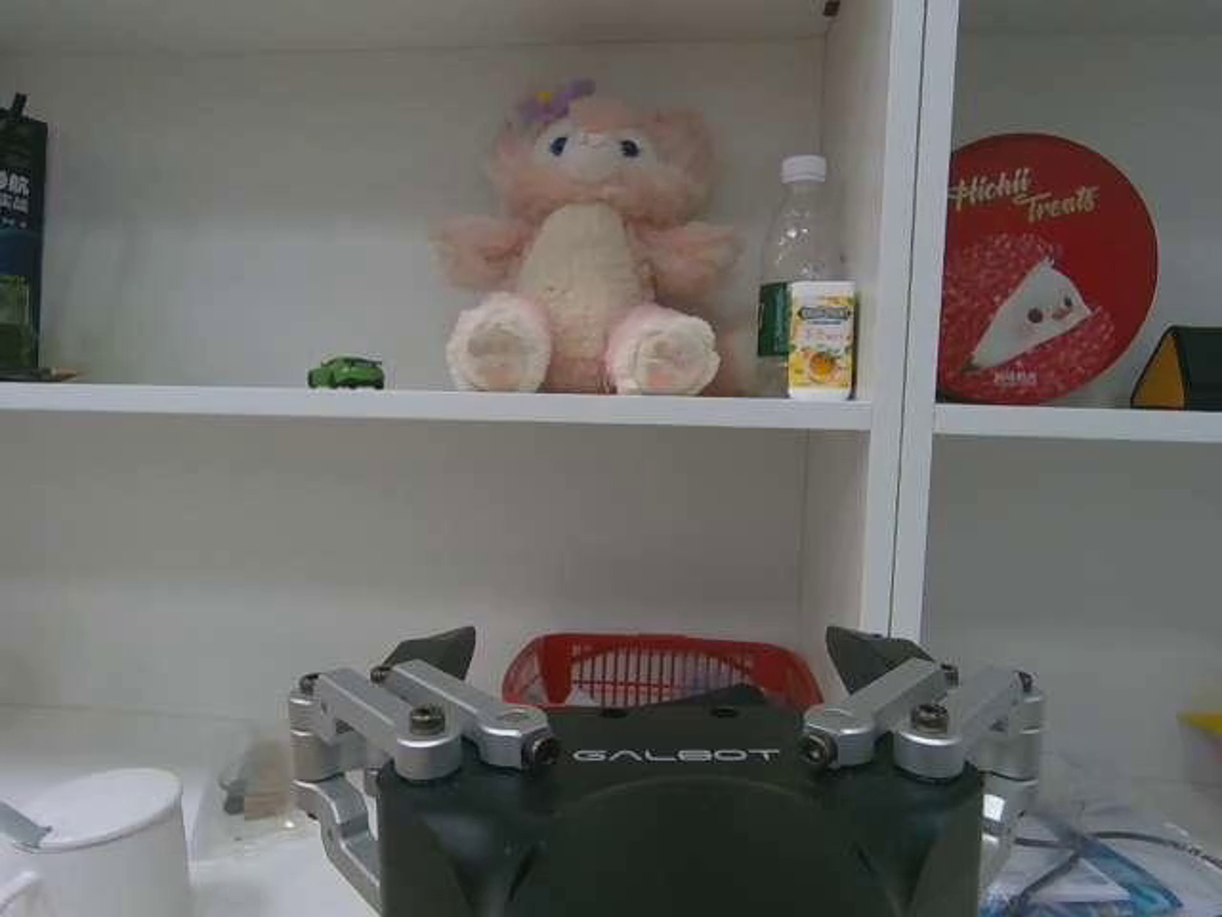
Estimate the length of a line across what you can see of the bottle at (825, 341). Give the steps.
True span ≈ 4.0 cm
Opposite edges: (791, 341), (852, 341)
Apparent span = 852 − 791 = 61 px
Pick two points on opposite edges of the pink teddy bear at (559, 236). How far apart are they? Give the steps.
True span ≈ 24.1 cm
Opposite edges: (436, 234), (735, 241)
Apparent span = √((735 − 436)² + (241 − 234)²) = 299 px
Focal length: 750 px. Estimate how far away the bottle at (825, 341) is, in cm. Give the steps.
Distance = focal length × true span ÷ apparent span = 750 × 4.0 ÷ 61 = 49.2 cm
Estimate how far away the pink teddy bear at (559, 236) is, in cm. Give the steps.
Distance = focal length × true span ÷ apparent span = 750 × 24.1 ÷ 299 = 60.5 cm
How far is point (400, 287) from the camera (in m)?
0.724
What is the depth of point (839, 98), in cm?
59.7
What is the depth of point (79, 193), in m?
0.747
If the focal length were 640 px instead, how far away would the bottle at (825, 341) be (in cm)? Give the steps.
Distance = focal length × true span ÷ apparent span = 640 × 4.0 ÷ 61 = 42.0 cm
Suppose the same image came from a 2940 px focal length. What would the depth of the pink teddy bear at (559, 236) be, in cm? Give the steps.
Distance = focal length × true span ÷ apparent span = 2940 × 24.1 ÷ 299 = 237.0 cm
